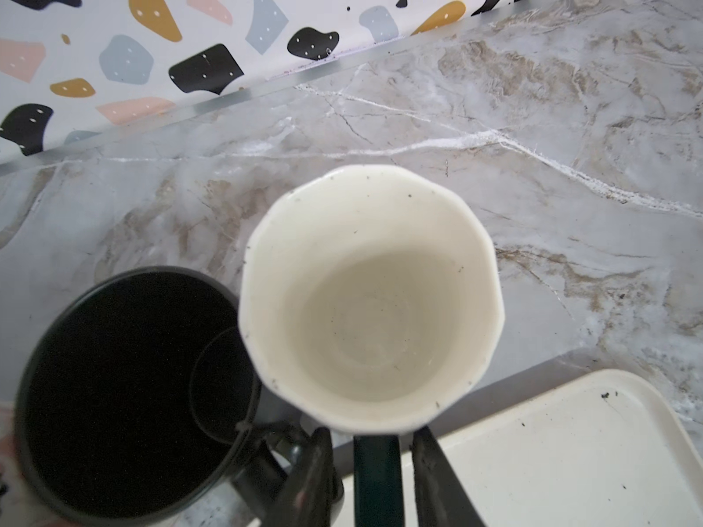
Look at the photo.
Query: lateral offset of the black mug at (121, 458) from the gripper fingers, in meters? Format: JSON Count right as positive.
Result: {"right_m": -0.099}
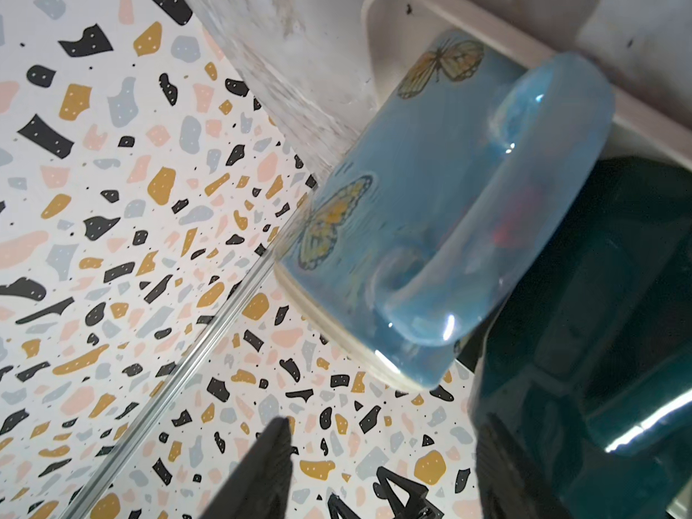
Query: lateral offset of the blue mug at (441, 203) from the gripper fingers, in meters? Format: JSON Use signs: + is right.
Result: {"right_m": 0.020}
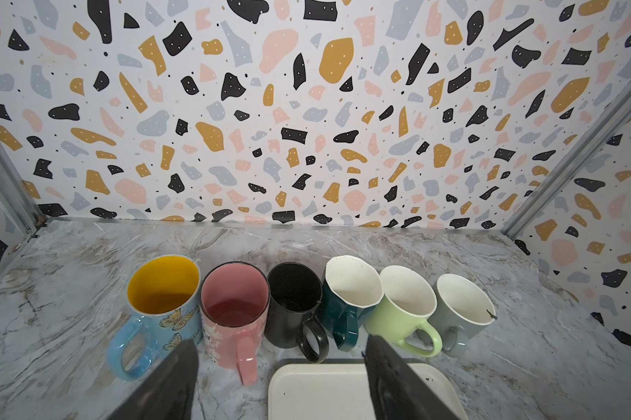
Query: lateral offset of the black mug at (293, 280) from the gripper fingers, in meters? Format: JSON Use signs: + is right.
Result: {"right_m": 0.020}
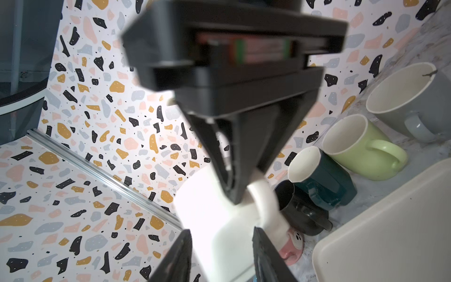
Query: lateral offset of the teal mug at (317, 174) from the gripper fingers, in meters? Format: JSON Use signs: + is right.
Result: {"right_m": 0.176}
